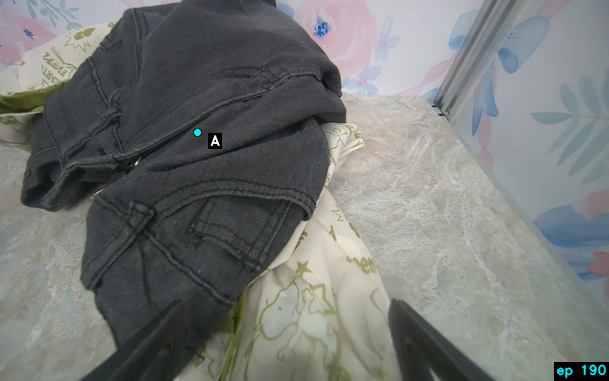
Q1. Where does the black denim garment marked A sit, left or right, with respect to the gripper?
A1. Left.

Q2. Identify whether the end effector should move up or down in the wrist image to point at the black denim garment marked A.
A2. Up.

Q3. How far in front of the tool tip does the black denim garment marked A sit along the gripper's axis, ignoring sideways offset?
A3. 8.1 cm.

